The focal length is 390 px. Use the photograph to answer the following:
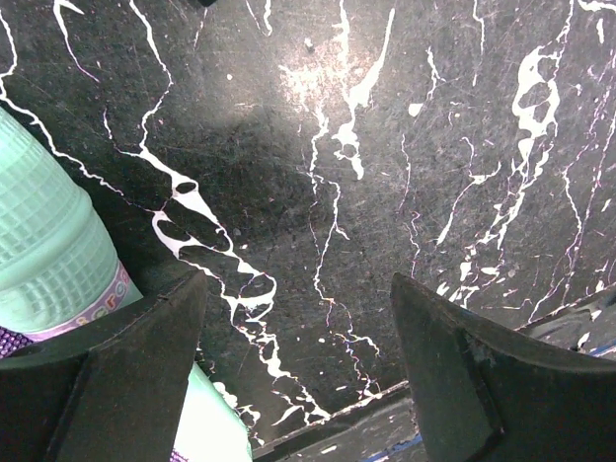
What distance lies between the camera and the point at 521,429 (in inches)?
2.53

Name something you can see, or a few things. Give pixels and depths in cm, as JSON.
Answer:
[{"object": "mint-green microphone", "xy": [43, 241], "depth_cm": 11.0}, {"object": "desk", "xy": [389, 142], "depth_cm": 16.5}]

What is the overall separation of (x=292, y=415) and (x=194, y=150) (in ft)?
0.630

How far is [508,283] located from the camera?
0.251 m

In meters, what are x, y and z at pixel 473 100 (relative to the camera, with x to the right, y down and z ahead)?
(0.071, -0.056, 0.167)

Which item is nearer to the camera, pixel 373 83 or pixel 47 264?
pixel 47 264

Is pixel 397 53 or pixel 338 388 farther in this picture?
pixel 338 388

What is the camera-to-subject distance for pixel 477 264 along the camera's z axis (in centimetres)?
22.9

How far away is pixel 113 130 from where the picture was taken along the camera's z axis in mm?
128

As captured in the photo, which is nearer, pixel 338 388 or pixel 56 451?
pixel 56 451

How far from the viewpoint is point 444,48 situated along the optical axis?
15.0cm

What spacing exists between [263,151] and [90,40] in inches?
2.55

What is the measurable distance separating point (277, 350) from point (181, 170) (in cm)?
11.8

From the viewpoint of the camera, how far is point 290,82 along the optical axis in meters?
0.138

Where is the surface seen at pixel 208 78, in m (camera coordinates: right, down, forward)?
(-0.033, -0.051, 0.129)

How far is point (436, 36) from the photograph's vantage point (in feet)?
0.479

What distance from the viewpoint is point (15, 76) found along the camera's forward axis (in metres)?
0.112

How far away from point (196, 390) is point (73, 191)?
0.343ft
